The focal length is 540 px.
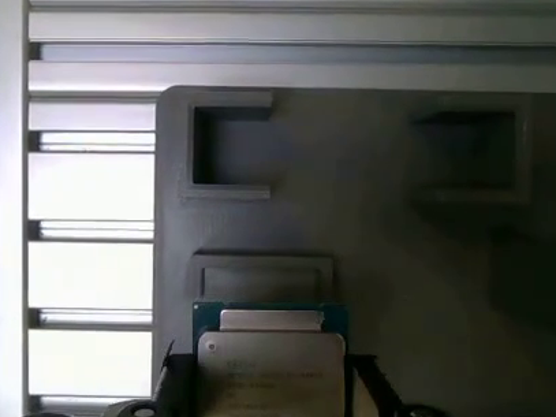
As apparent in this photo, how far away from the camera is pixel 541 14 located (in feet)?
0.805

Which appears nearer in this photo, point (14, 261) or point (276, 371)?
point (276, 371)

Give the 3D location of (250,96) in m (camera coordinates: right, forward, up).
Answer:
(-0.010, 0.195, 0.040)

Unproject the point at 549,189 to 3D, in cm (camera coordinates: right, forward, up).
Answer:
(11.6, 24.2, 0.8)

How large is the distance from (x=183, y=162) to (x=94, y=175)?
6.4 cm

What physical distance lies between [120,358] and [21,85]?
129mm

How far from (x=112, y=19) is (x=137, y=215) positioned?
0.284ft

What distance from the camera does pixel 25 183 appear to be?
231 mm

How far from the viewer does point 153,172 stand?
0.229m

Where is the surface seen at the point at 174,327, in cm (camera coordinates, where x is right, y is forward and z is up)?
(-4.5, 23.0, -5.1)

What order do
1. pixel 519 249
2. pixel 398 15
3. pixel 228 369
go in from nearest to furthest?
pixel 228 369
pixel 519 249
pixel 398 15

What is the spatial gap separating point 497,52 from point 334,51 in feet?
0.235

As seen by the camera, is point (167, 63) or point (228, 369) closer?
point (228, 369)

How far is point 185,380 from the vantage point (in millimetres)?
142

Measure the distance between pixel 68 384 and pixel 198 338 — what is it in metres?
0.116

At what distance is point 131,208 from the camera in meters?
0.234

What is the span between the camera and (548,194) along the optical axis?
0.793ft

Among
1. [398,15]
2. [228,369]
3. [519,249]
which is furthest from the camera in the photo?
[398,15]

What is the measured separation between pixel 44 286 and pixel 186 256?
0.067 meters

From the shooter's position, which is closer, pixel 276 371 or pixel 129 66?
pixel 276 371

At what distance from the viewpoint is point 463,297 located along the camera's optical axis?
0.240 m

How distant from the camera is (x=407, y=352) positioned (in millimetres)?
239

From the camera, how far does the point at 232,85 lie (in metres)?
0.235
